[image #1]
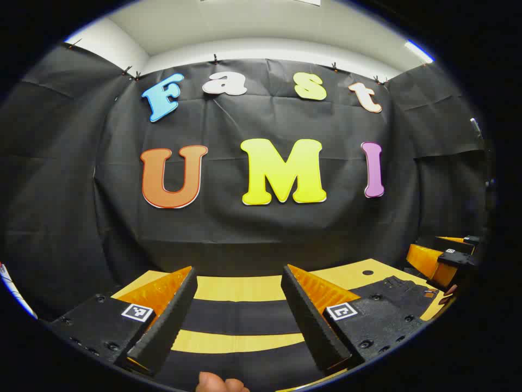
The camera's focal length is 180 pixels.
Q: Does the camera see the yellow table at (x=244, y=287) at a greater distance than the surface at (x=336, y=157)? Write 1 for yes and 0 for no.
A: 0
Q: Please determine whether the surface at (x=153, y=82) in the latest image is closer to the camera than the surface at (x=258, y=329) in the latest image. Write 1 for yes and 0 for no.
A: 0
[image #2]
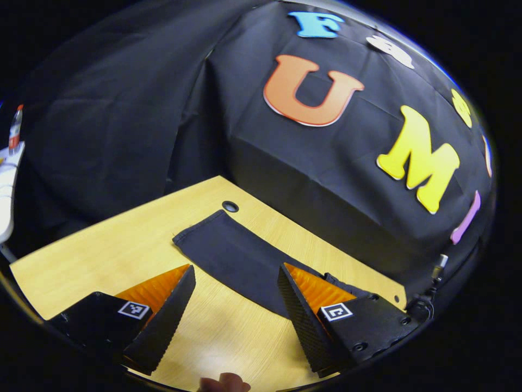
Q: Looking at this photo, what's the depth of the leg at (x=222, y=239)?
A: It's roughly 37.7 cm from the lens.
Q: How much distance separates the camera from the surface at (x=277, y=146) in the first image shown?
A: The camera is 67.6 cm from the surface at (x=277, y=146) in the first image shown.
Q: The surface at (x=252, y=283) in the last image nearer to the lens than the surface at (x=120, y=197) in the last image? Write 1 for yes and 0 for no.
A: 1
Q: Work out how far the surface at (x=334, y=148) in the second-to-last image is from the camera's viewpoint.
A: The camera is 69.0 cm from the surface at (x=334, y=148) in the second-to-last image.
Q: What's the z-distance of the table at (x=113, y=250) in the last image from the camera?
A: The depth is 22.3 cm.
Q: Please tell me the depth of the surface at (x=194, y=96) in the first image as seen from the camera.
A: Roughly 65.1 cm.
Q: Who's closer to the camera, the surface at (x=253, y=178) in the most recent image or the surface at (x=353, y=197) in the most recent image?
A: The surface at (x=353, y=197) in the most recent image is the nearer one.
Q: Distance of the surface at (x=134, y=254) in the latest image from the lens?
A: Close to 24.5 cm.
